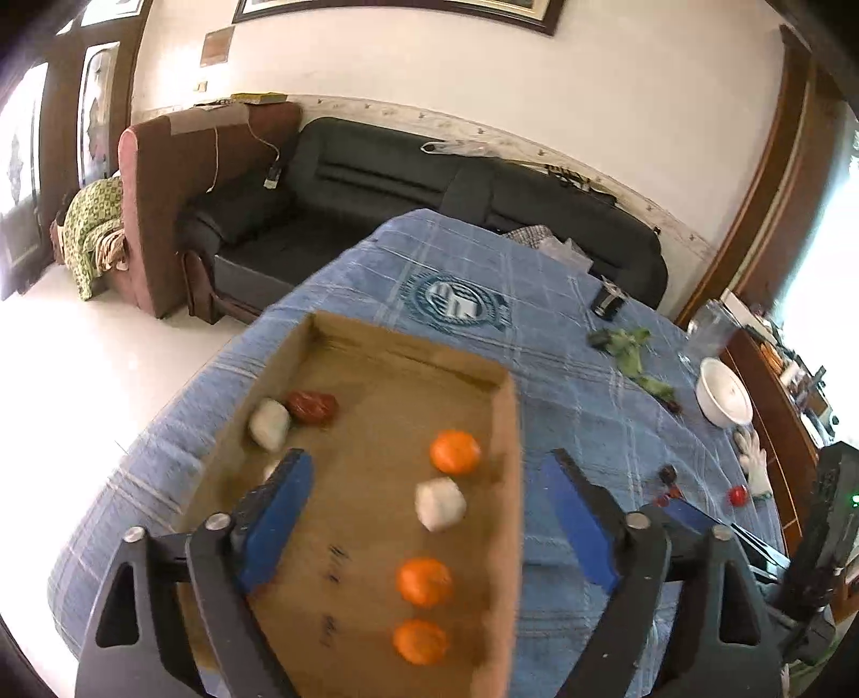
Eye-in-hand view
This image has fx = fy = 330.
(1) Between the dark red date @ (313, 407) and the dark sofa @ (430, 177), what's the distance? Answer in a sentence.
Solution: The vector from the dark red date to the dark sofa has a length of 1247 millimeters.
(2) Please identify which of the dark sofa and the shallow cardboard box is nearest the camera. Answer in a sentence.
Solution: In the depth comparison of the dark sofa and the shallow cardboard box, the closer one is the shallow cardboard box.
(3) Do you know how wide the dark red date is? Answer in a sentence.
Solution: The width across the dark red date works out to 27 millimeters.
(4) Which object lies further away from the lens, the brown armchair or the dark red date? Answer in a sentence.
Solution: Between the brown armchair and the dark red date, the object deeper in the scene is the brown armchair.
